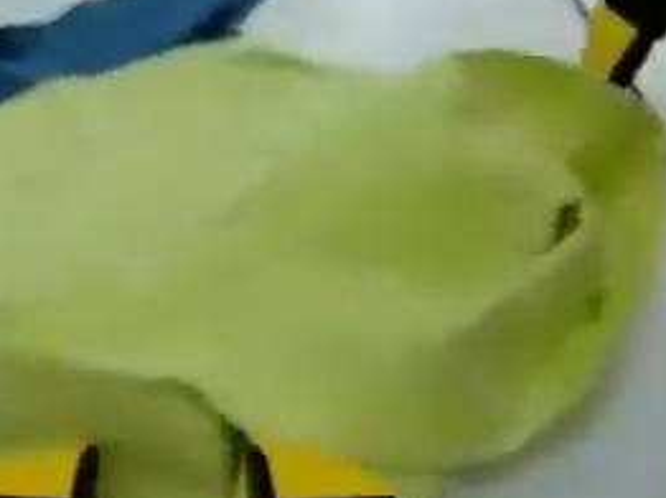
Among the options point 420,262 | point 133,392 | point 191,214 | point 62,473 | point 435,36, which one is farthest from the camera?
point 435,36

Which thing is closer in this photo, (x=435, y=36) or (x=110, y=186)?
(x=110, y=186)

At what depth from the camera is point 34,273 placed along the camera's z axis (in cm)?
16.6

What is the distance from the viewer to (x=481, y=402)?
138 mm

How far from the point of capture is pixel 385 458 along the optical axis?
13.0 cm

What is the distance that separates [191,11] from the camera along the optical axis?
0.28 meters

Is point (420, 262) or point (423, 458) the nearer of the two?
point (423, 458)

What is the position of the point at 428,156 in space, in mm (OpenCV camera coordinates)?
(31, -29, 170)

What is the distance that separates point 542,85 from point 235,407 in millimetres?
142

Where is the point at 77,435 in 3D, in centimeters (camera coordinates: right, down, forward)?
(-6.1, 4.8, 11.9)

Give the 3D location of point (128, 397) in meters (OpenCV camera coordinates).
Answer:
(-0.049, 0.038, 0.123)

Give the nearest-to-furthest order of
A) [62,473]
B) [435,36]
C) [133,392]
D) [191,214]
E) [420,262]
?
[62,473]
[133,392]
[420,262]
[191,214]
[435,36]

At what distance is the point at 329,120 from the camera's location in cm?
22.6

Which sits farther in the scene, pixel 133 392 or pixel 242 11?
pixel 242 11

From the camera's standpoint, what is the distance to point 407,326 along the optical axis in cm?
14.1

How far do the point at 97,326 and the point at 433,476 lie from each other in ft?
0.34

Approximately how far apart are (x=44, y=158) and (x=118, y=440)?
0.14 m

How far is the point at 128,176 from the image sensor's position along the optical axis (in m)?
0.20

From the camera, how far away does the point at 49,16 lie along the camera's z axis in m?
0.30

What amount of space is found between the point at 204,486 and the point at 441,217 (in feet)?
0.33

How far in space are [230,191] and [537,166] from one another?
4.28 inches

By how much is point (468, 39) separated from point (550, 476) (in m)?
0.23

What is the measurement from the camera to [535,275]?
0.14 m
